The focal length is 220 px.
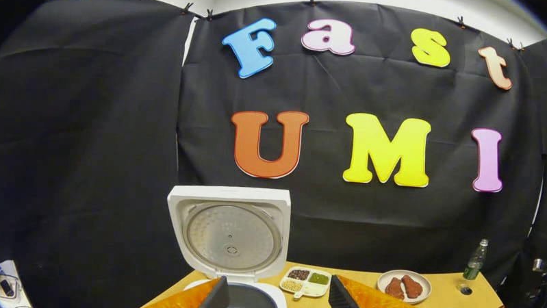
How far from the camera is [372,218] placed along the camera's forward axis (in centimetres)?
71.2

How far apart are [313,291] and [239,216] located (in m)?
0.398

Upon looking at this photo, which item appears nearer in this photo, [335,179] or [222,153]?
[335,179]

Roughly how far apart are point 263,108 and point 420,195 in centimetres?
71.3

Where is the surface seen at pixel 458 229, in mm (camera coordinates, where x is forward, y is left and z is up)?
(581, -730, -304)

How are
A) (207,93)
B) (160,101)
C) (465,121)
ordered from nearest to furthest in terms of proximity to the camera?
(465,121), (160,101), (207,93)

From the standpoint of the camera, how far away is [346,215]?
0.743m

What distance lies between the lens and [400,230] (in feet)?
2.200

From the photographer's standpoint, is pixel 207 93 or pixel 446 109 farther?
pixel 207 93

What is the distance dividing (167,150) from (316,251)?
770 mm

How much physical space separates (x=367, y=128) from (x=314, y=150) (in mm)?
220

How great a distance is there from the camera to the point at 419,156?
0.678 metres

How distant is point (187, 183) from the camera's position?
2.996 ft

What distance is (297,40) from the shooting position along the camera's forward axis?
2.681ft

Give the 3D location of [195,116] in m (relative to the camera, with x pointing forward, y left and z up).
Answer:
(0.904, 0.340, 0.197)

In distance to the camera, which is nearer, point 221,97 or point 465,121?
point 465,121

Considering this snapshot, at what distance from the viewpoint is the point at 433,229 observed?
0.624 m

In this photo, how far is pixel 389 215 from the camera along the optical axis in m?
0.696

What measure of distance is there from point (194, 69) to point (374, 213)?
104.5 centimetres

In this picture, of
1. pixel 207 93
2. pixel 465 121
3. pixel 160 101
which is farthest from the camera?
pixel 207 93

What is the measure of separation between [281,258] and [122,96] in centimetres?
83.3

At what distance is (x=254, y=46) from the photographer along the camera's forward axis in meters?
0.865

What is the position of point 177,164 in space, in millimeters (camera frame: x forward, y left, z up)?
(905, 426, -41)
